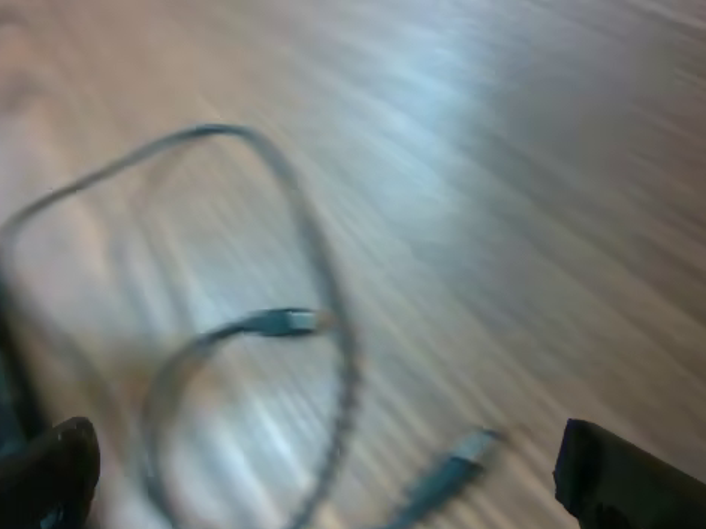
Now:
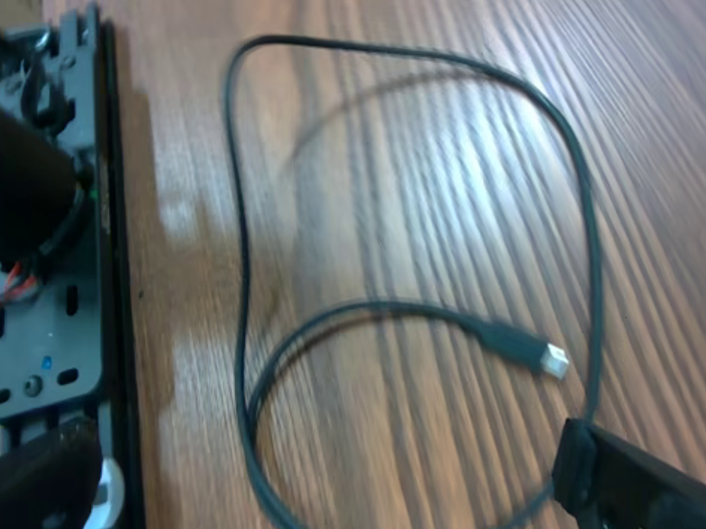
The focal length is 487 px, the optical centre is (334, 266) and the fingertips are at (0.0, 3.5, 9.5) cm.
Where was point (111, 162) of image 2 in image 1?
[3, 347]
